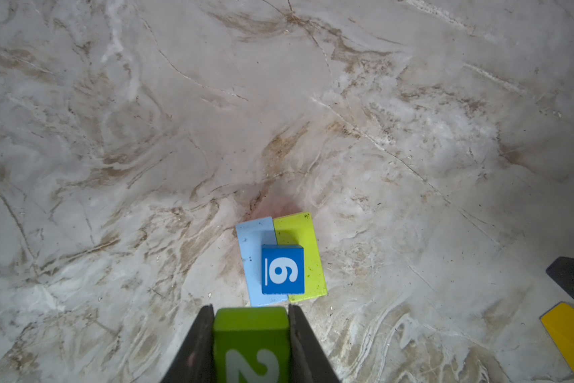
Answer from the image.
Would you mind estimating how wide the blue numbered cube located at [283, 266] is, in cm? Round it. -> around 3 cm
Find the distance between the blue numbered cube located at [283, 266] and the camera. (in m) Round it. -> around 0.16 m
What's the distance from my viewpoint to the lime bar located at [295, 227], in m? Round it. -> around 0.18 m
